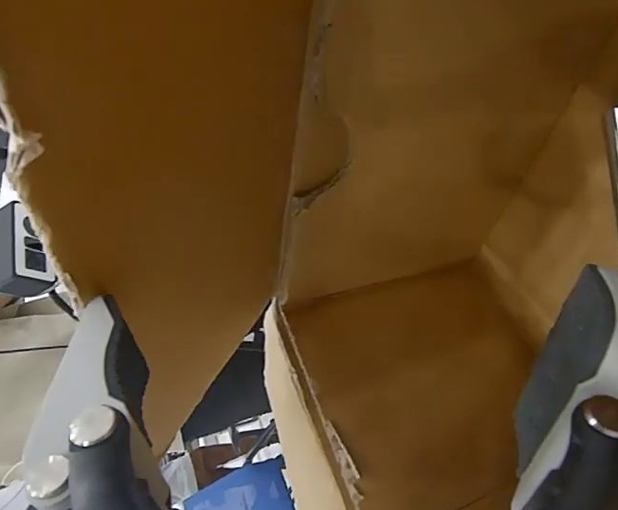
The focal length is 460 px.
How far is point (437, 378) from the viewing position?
0.263 metres

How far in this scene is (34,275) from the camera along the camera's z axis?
0.348m

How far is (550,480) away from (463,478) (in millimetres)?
187

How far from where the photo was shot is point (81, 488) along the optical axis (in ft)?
0.241

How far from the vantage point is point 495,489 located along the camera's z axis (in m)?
0.222

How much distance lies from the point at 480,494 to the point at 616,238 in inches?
5.74

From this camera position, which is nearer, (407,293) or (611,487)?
(611,487)

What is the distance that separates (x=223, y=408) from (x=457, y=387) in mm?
721

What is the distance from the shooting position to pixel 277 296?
11.24 inches

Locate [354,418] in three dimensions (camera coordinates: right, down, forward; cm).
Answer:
(2.4, 8.9, 24.5)

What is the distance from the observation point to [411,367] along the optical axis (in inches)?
10.49

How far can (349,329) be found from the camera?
0.283 metres

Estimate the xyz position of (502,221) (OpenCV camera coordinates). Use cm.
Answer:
(12.7, -1.9, 29.1)

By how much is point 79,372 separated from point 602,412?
3.81 inches

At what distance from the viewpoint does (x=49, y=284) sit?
36.3 cm

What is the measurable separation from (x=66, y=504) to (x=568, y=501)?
79 mm

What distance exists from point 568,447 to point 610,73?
208mm

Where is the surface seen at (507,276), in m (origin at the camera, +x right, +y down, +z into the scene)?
(0.132, 0.018, 0.296)

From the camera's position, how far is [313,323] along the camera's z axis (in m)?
0.285
